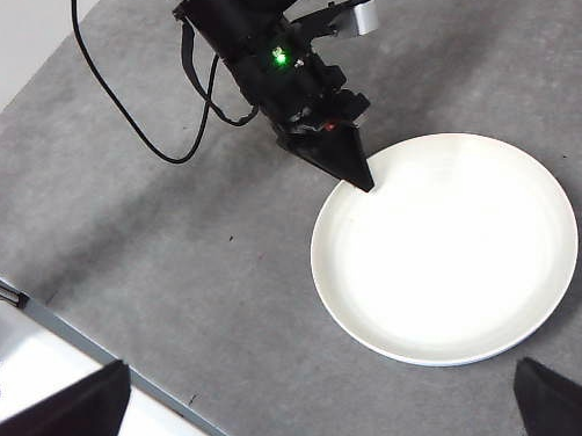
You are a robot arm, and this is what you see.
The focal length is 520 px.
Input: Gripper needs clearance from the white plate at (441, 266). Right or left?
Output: Left.
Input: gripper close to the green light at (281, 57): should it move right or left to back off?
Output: Right.
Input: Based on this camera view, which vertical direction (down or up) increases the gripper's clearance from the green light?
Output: Down.
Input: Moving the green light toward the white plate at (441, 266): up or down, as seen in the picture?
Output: Down.
